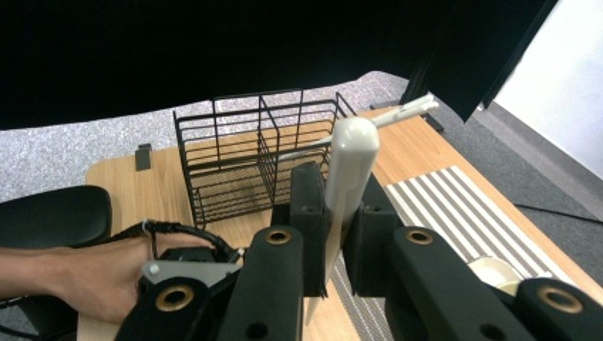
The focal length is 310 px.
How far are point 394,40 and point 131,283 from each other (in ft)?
5.055

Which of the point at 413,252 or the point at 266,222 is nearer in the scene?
the point at 413,252

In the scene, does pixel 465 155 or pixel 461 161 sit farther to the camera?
pixel 465 155

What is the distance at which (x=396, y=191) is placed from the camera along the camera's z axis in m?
0.482

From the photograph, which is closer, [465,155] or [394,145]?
[394,145]

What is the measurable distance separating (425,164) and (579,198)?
136.4cm

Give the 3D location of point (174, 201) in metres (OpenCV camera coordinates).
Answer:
(-0.176, 0.043, 0.430)

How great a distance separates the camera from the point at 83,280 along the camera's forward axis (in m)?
0.266

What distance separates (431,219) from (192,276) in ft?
1.164

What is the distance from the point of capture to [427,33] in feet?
4.545

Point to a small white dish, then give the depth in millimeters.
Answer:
[498,273], 396 millimeters

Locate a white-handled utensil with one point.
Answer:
(349,171)

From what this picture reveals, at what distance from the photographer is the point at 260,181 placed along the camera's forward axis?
46.7 cm

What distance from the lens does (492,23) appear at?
117.7 cm

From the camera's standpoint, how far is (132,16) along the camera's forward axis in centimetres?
96.6

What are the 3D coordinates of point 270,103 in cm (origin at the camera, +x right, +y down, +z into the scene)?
(-15.8, -35.5, 164.0)

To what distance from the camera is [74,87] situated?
1052 millimetres

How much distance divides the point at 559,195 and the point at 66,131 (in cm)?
225.8

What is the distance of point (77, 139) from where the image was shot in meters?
1.352
